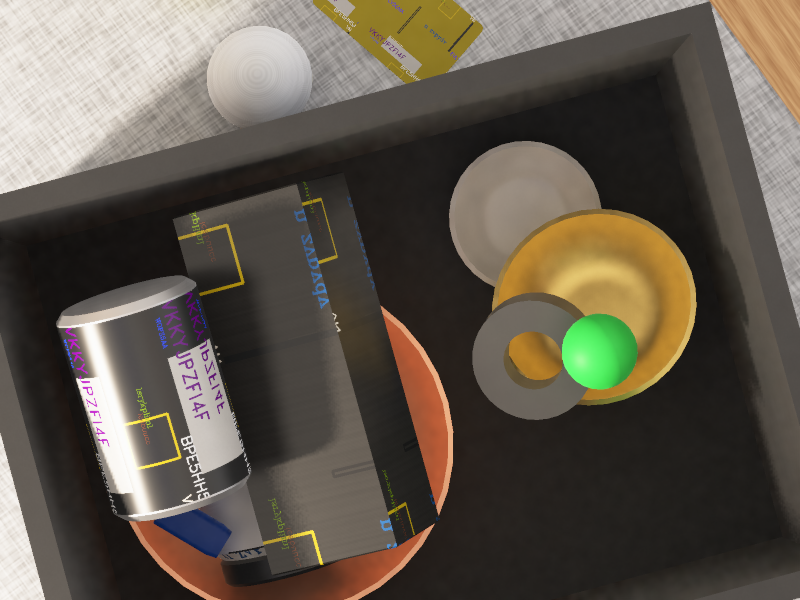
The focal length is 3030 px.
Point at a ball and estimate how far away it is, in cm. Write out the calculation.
Location: (258, 76)
Edges: (208, 87), (308, 60)
Size in the image = sqrt((308 - 208)**2 + (87 - 60)**2) = 104 px
True size ~ 5.8 cm
Distance from the camera = focal length * true size / size in the image = 3030 * 5.8 / 104 = 169.0 cm
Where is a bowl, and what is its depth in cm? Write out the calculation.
Location: (513, 201)
Edges: (455, 244), (572, 158)
Size in the image = sqrt((572 - 455)**2 + (244 - 158)**2) = 145 px
True size ~ 8.2 cm
Distance from the camera = focal length * true size / size in the image = 3030 * 8.2 / 145 = 171.4 cm
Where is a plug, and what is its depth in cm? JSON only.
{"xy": [197, 531], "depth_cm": 163.9}
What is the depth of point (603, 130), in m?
1.736
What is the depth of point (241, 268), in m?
1.559
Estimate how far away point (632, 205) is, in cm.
173.5
